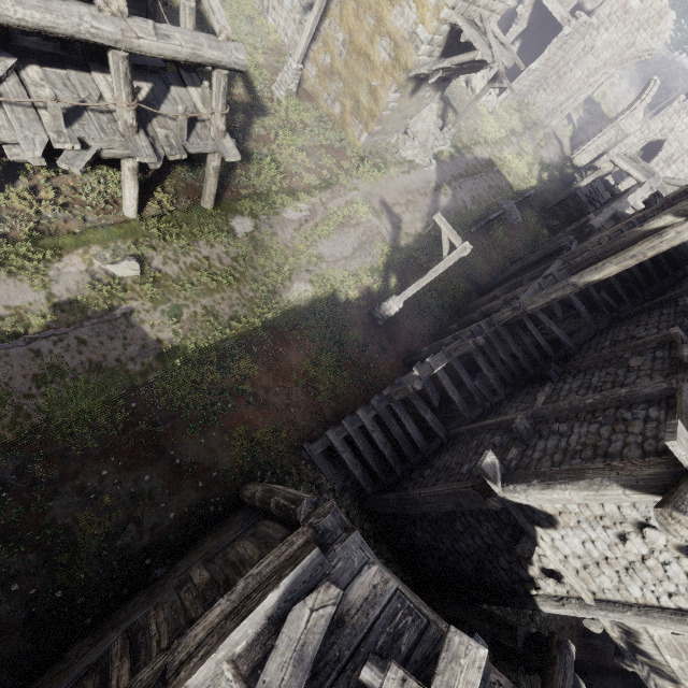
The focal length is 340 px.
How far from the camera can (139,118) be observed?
9195mm

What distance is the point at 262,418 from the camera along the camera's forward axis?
33.8 ft

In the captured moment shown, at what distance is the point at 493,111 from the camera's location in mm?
27984

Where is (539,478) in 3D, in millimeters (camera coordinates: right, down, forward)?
(3441, 2379, 6066)

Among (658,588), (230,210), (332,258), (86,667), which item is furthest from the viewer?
(332,258)

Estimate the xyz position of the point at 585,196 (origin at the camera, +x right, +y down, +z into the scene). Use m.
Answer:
(16.84, -10.31, 24.00)

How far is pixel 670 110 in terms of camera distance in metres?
26.7

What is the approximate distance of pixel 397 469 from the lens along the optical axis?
1024 centimetres

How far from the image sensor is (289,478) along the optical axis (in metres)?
9.79

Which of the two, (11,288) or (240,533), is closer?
(240,533)

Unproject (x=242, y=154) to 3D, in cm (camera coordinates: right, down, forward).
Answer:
(-428, -800, 1451)

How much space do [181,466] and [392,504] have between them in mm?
5547

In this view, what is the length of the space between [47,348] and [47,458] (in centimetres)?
256

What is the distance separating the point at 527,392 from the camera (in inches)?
388

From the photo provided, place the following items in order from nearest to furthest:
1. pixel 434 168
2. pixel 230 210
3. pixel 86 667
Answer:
pixel 86 667, pixel 230 210, pixel 434 168

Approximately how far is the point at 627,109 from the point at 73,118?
38350mm

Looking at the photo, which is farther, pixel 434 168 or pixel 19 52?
pixel 434 168

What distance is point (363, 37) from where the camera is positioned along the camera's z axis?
49.9 ft

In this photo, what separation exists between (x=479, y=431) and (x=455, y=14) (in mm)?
15916

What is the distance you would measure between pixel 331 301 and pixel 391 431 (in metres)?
5.57

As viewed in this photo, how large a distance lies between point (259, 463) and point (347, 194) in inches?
493

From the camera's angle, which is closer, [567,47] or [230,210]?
[230,210]

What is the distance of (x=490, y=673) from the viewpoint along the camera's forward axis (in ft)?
12.4
